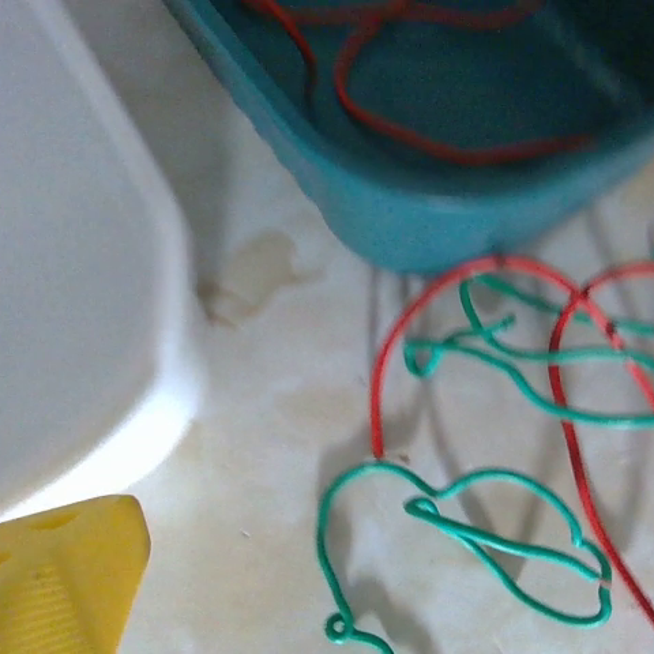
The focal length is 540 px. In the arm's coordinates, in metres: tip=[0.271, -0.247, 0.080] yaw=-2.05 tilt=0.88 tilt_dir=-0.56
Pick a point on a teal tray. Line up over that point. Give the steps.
Teal tray: at (616, 71)
Spot straight below the gripper: (387, 543)
Gap right in the picture: about 0.090 m
Gap up in the picture: about 0.183 m
Picture right, in the arm's axes = (cos(yaw), sin(yaw)) = (cos(-2.05), sin(-2.05)) = (-0.461, -0.887)
Picture up, in the arm's axes = (-sin(yaw), cos(yaw)) = (0.887, -0.461)
Move = gap right * picture right + gap up * picture up = 0.090 * (-0.461, -0.887) + 0.183 * (0.887, -0.461) = (0.121, -0.164) m
Goal = tip + move = (0.271, -0.247) + (0.121, -0.164) = (0.392, -0.411) m
Distance to move = sqrt(0.121^2 + (-0.164)^2) = 0.204 m
Lined up before moving (within 0.02 m)? 0.204 >= 0.02, so no
